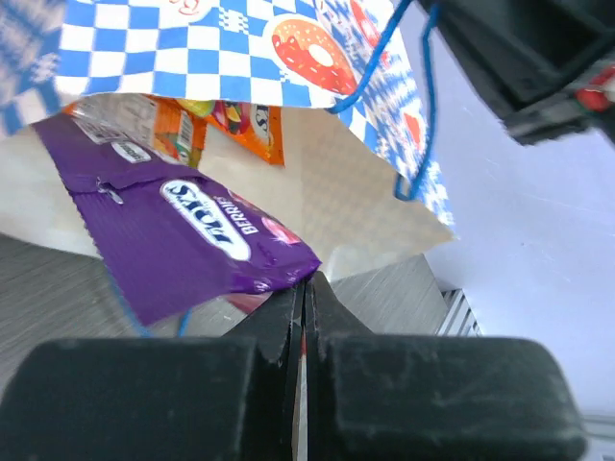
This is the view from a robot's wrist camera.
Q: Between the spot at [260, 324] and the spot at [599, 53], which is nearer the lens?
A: That's the spot at [260, 324].
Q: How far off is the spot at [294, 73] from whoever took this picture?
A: Approximately 16.0cm.
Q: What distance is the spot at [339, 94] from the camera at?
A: Roughly 17.0cm from the viewpoint.
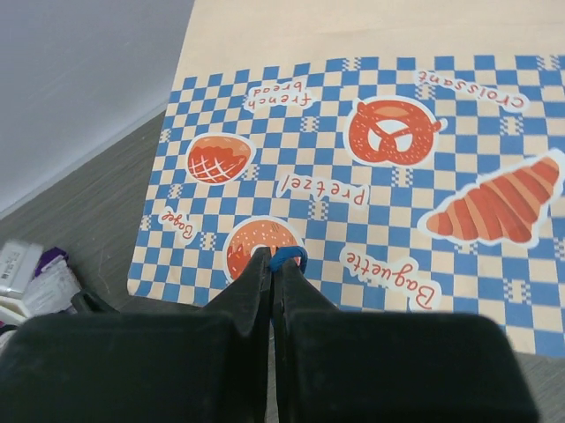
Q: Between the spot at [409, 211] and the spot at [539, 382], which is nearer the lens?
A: That's the spot at [409, 211].
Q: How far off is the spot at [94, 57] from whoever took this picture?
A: Approximately 40.2cm.
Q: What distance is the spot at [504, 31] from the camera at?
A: Roughly 22.2cm from the viewpoint.
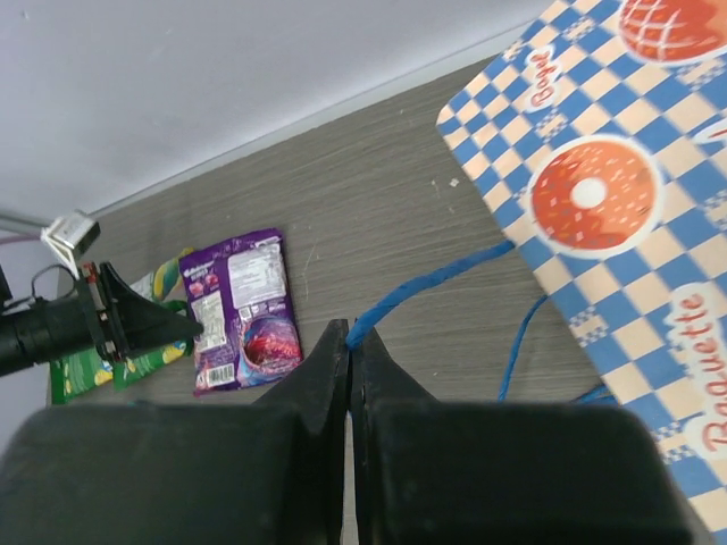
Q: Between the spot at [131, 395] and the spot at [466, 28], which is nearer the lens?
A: That's the spot at [466, 28].
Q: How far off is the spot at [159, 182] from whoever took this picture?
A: Approximately 63.9cm.
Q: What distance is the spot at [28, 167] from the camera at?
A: Roughly 59.9cm from the viewpoint.
